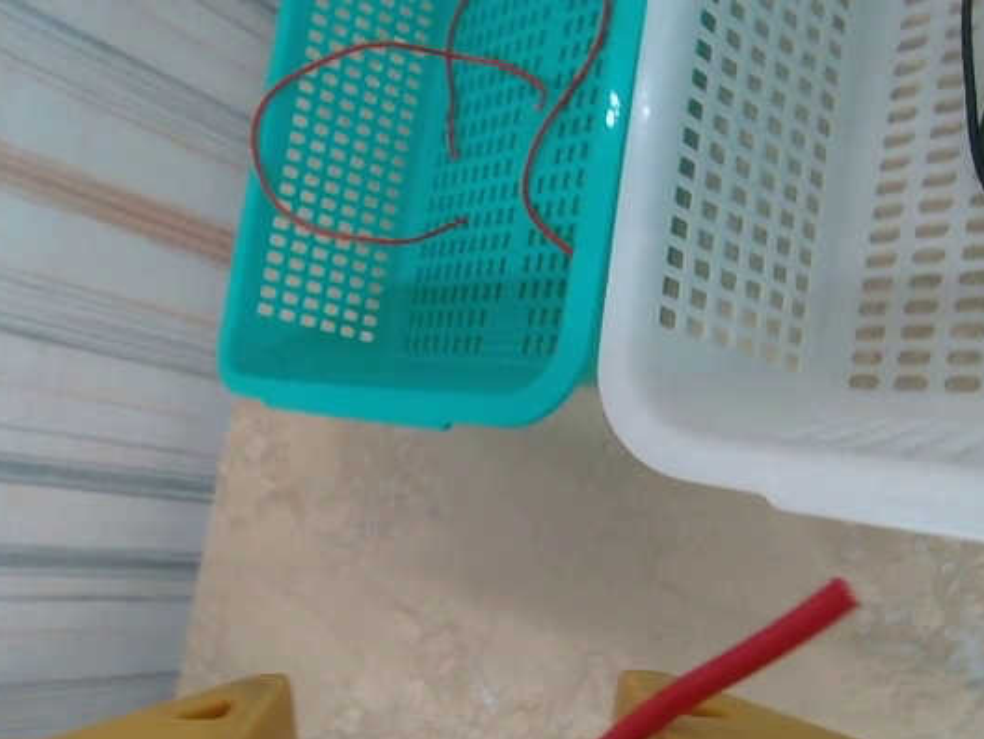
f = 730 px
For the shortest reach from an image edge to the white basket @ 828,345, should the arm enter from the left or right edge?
right
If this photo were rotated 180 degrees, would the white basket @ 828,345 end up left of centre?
yes
